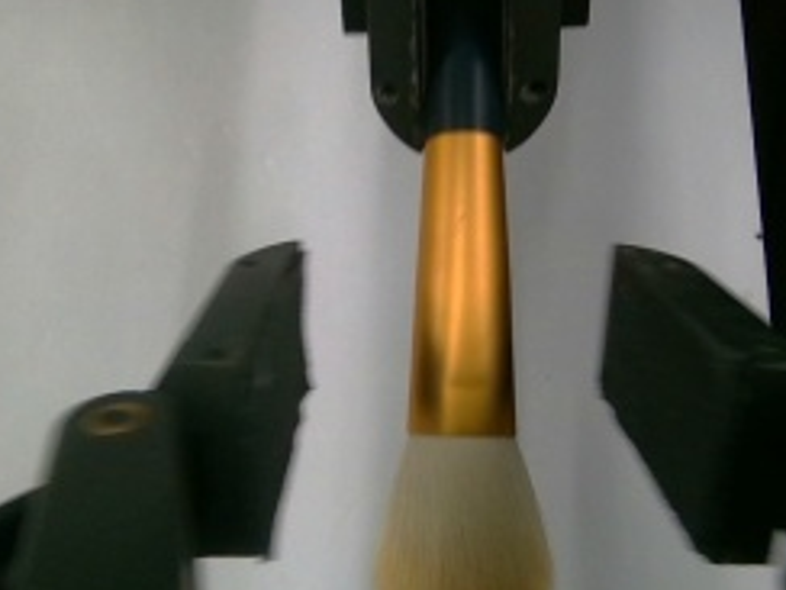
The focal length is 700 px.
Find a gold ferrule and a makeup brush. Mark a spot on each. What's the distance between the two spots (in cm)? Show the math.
Gold ferrule: at (459, 362), depth: about 10.1 cm
Makeup brush: at (465, 565), depth: about 9.4 cm
Difference in the image plane: about 2.7 cm
Depth difference = 10.1 - 9.4 = 0.7 cm
Distance = sqrt(difference in the image plane^2 + depth difference^2) = sqrt(2.7^2 + 0.7^2) = 2.8 cm
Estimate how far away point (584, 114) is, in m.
0.216
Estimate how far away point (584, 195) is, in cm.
21.1
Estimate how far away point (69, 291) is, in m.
0.192
